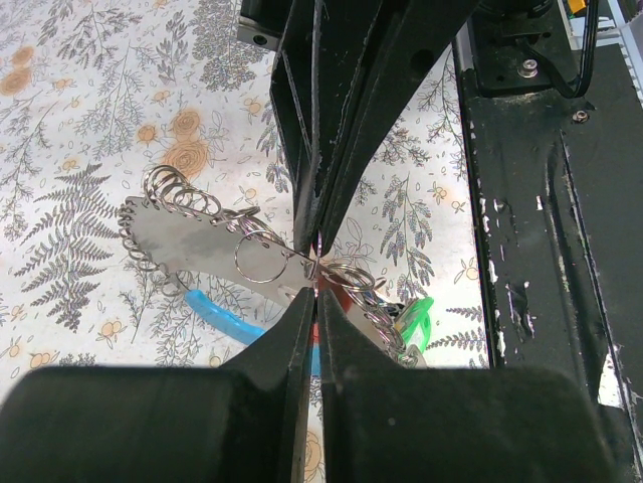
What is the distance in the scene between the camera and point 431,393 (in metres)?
0.033

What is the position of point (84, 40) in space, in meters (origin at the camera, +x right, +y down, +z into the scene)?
(-0.271, -0.233, 0.437)

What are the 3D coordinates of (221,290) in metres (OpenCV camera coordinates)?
(-0.075, 0.032, 0.285)

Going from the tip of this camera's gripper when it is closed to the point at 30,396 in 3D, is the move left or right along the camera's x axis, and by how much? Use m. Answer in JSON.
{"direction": "left", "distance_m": 0.021}

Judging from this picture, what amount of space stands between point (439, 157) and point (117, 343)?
27.6cm

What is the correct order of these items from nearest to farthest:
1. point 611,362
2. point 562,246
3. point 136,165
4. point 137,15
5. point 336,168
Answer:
point 336,168
point 611,362
point 562,246
point 136,165
point 137,15

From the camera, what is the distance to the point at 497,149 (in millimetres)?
286

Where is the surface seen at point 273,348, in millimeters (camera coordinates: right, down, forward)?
(-11, 23, 88)

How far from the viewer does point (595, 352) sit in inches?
8.79

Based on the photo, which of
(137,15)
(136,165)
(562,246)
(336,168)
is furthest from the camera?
(137,15)

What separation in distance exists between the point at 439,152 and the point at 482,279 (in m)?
0.103

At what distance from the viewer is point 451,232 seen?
0.269 metres

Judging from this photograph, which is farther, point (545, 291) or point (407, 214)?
point (407, 214)

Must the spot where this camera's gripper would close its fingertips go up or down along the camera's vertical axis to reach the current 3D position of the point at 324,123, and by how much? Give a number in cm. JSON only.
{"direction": "up", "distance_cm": 6.0}

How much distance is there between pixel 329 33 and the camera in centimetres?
11.5

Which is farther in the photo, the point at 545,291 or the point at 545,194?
the point at 545,194

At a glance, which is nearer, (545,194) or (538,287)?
(538,287)

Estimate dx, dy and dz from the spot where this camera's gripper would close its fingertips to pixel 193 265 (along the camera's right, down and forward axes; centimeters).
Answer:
(-6.4, -0.9, 5.5)

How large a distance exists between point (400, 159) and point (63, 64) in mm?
393

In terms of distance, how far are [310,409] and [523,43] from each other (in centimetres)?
31.9

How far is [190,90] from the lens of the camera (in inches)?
14.69

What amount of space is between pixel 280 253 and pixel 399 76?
3.16 inches

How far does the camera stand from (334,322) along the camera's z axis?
106mm

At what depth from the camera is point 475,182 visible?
11.04 inches

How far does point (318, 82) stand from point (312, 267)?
0.228 ft

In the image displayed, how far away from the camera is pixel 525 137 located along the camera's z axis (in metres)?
0.284

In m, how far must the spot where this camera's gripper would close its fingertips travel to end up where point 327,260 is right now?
0.129
